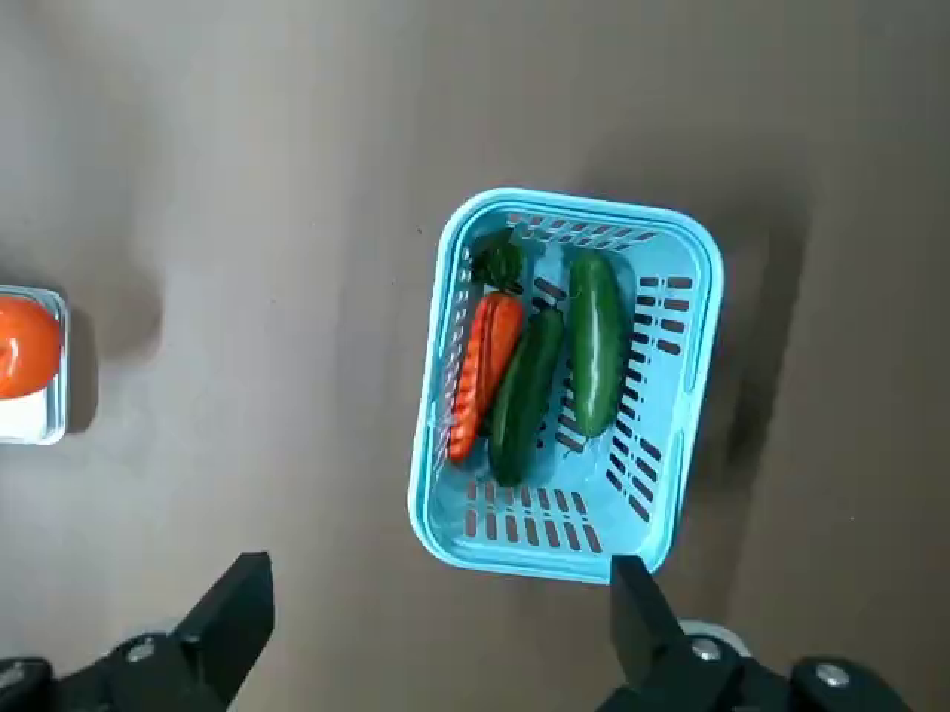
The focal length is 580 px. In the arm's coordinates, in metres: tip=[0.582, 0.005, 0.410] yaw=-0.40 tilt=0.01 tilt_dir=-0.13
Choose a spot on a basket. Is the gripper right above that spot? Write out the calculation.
Basket: at (598, 497)
Where the gripper would land: (466, 371)
Gap right in the picture ≈ 0.122 m
Gap up in the picture ≈ -0.118 m
Picture right, in the arm's axes = (cos(yaw), sin(yaw)) = (cos(-0.40), sin(-0.40)) = (0.921, -0.389)
Picture up, in the arm's axes = (-sin(yaw), cos(yaw)) = (0.389, 0.921)
Move = gap right × picture right + gap up × picture up = 0.122 × (0.921, -0.389) + (-0.118) × (0.389, 0.921) = (0.066, -0.156) m
Goal = tip + move = (0.582, 0.005) + (0.066, -0.156) = (0.648, -0.151) m
Length of the move = √(0.066² + (-0.156)²) = 0.169 m
Lined up (within 0.02 m)? 0.169 ≥ 0.02, so no
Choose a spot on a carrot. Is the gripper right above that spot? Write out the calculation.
Carrot: at (499, 315)
Where the gripper would land: (466, 371)
Gap right in the picture ≈ 0.030 m
Gap up in the picture ≈ 0.052 m
Picture right, in the arm's axes = (cos(yaw), sin(yaw)) = (cos(-0.40), sin(-0.40)) = (0.921, -0.389)
Picture up, in the arm's axes = (-sin(yaw), cos(yaw)) = (0.389, 0.921)
Move = gap right × picture right + gap up × picture up = 0.030 × (0.921, -0.389) + 0.052 × (0.389, 0.921) = (0.048, 0.036) m
Goal = tip + move = (0.582, 0.005) + (0.048, 0.036) = (0.630, 0.041) m
Length of the move = √(0.048² + 0.036²) = 0.060 m
Lined up (within 0.02 m)? 0.060 ≥ 0.02, so no
